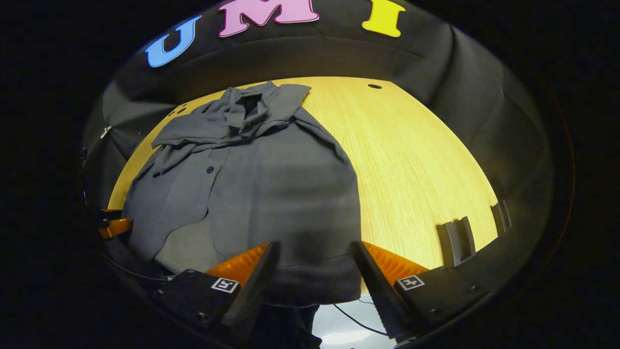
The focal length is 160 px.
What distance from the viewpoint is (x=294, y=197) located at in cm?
18.8

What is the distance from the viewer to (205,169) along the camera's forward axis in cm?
23.2

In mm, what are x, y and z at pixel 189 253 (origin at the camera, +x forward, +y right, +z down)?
(136, -156, 114)

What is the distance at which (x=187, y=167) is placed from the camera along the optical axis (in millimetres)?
237

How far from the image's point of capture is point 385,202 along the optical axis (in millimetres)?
177

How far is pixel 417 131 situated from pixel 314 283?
353mm

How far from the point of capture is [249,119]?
0.229 metres

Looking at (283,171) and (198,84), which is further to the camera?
(198,84)

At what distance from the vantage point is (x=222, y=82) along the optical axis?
519 mm

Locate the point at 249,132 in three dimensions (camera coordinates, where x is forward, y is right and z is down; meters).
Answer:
(0.243, -0.101, -0.079)

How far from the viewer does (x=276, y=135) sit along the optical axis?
27.4 centimetres

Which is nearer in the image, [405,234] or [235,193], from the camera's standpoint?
[405,234]

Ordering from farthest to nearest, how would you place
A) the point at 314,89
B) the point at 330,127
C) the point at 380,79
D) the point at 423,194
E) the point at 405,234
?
the point at 380,79 > the point at 314,89 > the point at 330,127 > the point at 423,194 > the point at 405,234

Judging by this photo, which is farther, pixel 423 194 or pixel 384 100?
pixel 384 100

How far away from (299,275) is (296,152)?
18.7 centimetres

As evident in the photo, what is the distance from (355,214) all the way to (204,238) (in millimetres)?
189

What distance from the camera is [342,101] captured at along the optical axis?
0.370m

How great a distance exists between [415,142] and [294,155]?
228 millimetres

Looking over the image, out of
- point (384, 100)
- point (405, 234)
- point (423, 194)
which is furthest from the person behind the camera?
point (384, 100)

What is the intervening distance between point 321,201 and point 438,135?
32.7 cm

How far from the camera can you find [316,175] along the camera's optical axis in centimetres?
20.7

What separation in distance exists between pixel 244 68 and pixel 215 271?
0.728 meters

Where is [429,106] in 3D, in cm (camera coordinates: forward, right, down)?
(53.3, 57.2, -37.6)
